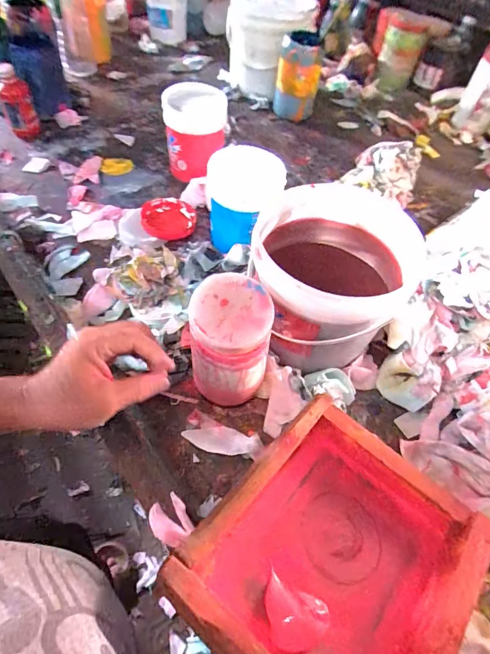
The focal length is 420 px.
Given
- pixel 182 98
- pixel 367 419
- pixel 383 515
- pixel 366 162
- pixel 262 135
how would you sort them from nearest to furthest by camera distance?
pixel 383 515 → pixel 367 419 → pixel 182 98 → pixel 366 162 → pixel 262 135

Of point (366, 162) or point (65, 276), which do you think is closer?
point (65, 276)

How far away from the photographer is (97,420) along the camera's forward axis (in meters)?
0.39

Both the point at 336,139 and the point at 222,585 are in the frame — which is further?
the point at 336,139

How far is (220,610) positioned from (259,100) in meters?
1.03

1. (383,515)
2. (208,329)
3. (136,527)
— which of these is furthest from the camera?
(136,527)

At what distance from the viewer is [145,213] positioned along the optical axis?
721 millimetres

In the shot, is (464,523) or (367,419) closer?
(464,523)

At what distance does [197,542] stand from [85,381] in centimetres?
17.7

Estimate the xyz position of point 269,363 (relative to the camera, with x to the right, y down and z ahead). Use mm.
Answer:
(33, 48, 560)

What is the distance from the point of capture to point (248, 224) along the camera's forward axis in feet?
2.04

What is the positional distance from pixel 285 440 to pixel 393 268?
304 millimetres

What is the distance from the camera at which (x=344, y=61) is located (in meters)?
1.07

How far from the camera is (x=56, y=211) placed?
735 millimetres

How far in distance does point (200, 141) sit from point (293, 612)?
71.0 centimetres

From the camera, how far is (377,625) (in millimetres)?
403

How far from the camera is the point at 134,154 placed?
85.5 centimetres

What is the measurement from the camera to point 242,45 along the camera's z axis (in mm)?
955

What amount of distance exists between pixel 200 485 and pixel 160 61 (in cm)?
111.0

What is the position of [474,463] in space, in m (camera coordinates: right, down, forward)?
(0.272, 0.162, 0.507)

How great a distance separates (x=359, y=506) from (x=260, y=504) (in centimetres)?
11.3

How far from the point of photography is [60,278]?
65.3cm

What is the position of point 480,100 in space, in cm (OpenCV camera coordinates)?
(54.1, -52.4, 95.7)
